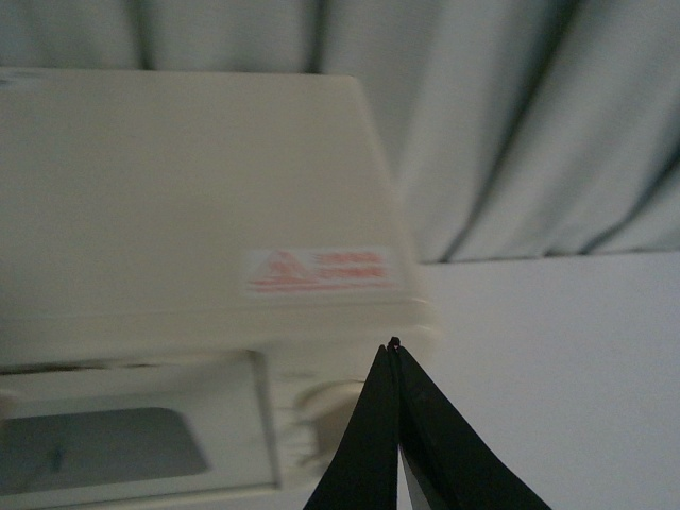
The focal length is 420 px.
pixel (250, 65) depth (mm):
270
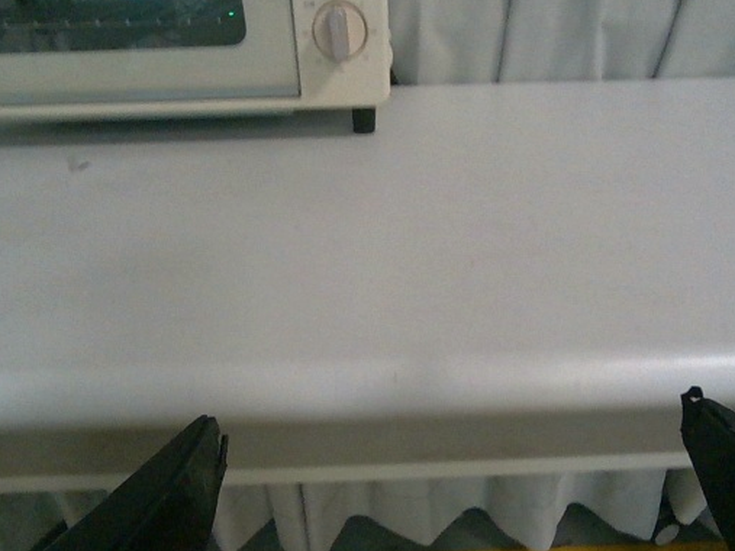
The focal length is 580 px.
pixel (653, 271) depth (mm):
277
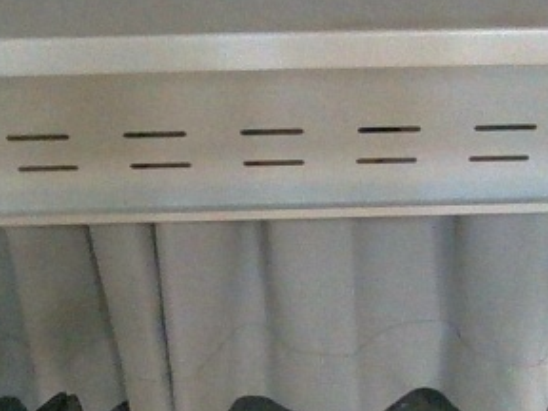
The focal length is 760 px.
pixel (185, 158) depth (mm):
539
